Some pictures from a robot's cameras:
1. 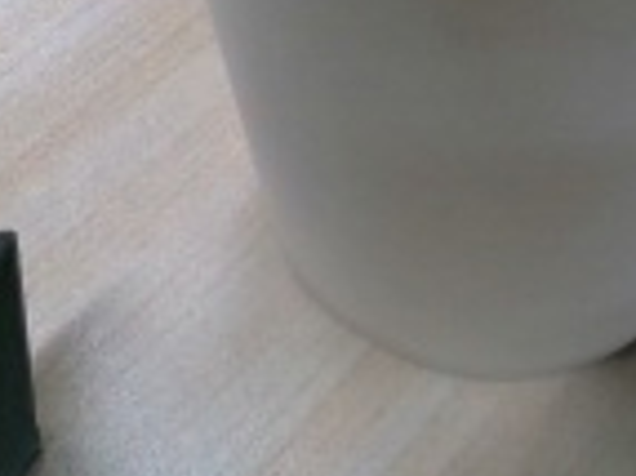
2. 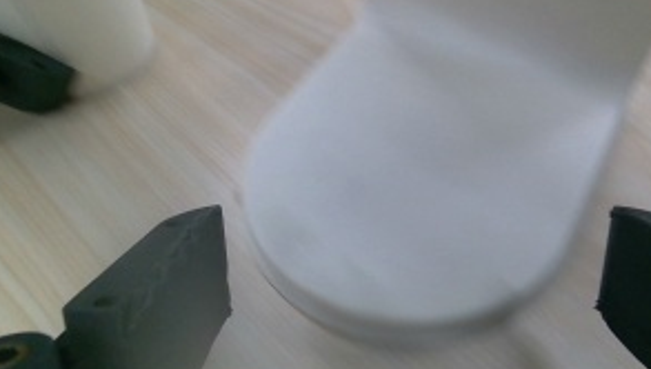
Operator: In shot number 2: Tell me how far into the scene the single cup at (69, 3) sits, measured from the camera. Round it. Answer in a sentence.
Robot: The distance between the lens and the single cup at (69, 3) is 0.17 metres.
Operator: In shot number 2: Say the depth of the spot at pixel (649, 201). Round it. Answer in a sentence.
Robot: The picture puts the spot at pixel (649, 201) at a depth of 0.15 metres.
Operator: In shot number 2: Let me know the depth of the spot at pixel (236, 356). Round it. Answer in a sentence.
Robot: The spot at pixel (236, 356) has a depth from the camera of 0.13 metres.
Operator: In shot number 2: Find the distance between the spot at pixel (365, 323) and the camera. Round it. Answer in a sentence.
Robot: Relative to the camera, the spot at pixel (365, 323) sits at a depth of 0.13 metres.
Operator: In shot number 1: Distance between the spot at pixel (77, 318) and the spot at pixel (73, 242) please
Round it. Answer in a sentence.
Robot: Measured point to point, the spot at pixel (77, 318) and the spot at pixel (73, 242) are 0.01 metres apart.
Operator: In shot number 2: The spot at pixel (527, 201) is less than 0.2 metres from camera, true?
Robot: Yes
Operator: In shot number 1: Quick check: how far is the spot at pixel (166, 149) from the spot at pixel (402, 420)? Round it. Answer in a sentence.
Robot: The spot at pixel (166, 149) and the spot at pixel (402, 420) sit about 0.05 metres from each other.
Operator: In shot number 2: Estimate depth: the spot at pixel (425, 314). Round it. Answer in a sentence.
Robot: The camera's distance to the spot at pixel (425, 314) comes out to 0.13 metres.
